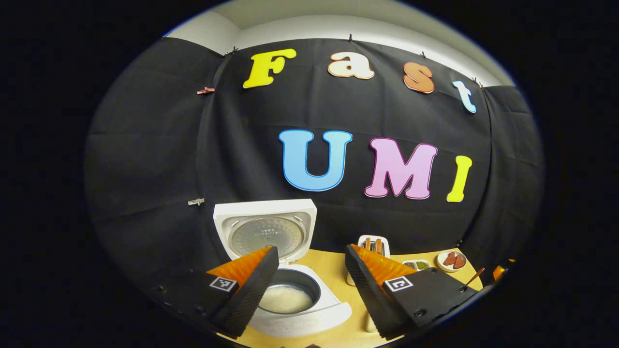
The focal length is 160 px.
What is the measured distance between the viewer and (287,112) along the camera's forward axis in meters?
0.655

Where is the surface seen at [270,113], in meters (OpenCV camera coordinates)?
(-0.202, -0.351, 0.670)

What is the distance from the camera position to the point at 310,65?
59.2 cm

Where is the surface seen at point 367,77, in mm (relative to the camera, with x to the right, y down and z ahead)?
(258, -530, 542)

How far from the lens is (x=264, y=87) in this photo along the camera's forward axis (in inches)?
25.82

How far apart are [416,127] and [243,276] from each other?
2.564 ft

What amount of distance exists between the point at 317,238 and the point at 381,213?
345 millimetres

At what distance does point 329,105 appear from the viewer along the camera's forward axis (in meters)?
0.618

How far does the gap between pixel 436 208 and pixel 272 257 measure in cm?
84.8

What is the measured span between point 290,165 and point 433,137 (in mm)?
704

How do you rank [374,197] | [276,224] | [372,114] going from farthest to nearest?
[374,197] → [372,114] → [276,224]

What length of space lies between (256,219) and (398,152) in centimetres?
62.3

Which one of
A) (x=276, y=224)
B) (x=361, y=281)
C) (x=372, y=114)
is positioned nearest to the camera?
(x=361, y=281)

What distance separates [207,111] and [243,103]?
9.59 inches

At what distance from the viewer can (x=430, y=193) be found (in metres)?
0.599

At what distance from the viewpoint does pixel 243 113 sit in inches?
27.43

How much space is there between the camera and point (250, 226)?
31.1 centimetres

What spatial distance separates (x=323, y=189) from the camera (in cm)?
69.5

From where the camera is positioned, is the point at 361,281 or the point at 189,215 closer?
the point at 361,281

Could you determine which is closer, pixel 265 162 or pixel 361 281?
pixel 361 281

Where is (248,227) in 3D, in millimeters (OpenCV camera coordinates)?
(-142, 128, 311)

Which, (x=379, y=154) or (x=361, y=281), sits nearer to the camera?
(x=361, y=281)

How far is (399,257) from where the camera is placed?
0.581 metres
